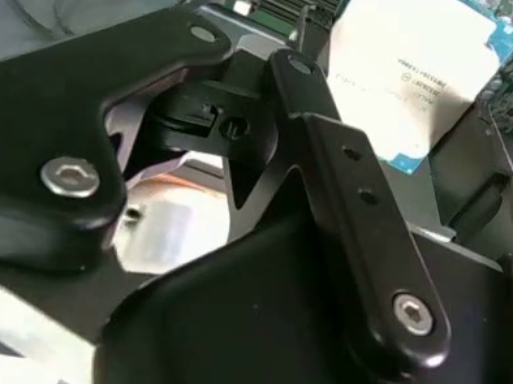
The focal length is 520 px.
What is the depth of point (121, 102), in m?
0.076
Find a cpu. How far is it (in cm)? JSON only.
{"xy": [421, 51], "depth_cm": 14.7}
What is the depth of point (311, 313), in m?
0.061
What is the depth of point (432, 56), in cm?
14.7
